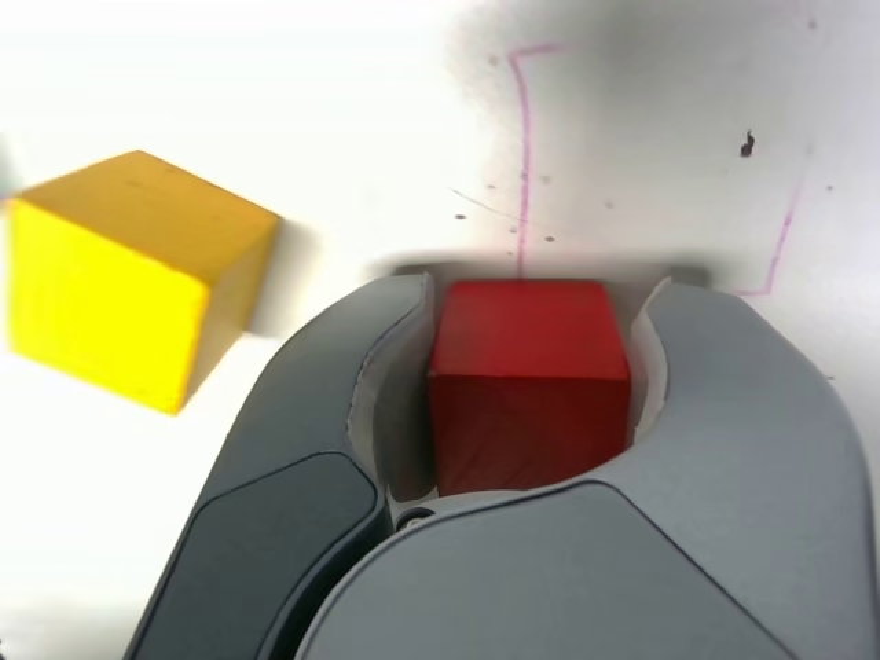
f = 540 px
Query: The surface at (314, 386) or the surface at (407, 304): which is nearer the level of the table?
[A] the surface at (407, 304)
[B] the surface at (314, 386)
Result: [A] the surface at (407, 304)
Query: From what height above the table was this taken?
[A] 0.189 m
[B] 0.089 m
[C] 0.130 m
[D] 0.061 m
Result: [C] 0.130 m
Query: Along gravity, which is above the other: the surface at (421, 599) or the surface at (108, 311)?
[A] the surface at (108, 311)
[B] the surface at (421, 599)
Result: [B] the surface at (421, 599)
